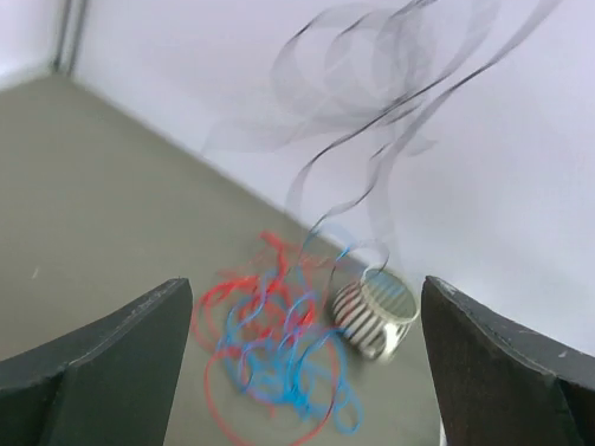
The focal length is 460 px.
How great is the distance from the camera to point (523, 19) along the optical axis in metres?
0.543

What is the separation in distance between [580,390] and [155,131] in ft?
2.345

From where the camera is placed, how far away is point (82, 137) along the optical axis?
24.50 inches

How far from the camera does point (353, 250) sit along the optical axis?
72.9 cm

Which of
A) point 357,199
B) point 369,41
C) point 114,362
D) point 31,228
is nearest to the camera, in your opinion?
point 114,362

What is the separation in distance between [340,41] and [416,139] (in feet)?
0.554

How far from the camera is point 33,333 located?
41.1cm

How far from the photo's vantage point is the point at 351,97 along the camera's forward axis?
64.4 centimetres

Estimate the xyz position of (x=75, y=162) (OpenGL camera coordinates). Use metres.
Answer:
(-0.281, 0.076, -0.584)

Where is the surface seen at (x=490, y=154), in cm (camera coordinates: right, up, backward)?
(26.4, 9.4, -63.0)

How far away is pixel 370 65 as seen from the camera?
61.6cm

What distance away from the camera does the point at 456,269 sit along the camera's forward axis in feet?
2.412

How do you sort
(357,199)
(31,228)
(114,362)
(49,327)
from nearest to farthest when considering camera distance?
(114,362) < (49,327) < (31,228) < (357,199)

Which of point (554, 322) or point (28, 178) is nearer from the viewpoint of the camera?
point (28, 178)

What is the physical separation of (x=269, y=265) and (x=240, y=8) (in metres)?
0.348

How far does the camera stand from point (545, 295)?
71.6cm

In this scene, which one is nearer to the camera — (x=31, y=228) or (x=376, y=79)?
(x=31, y=228)

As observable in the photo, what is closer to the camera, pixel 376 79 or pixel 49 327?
pixel 49 327

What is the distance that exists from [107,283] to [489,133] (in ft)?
1.672

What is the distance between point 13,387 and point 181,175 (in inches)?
24.46

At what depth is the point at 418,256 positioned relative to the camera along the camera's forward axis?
29.17 inches

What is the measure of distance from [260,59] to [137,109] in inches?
8.92

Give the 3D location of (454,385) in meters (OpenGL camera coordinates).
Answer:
(0.039, -0.040, -0.112)
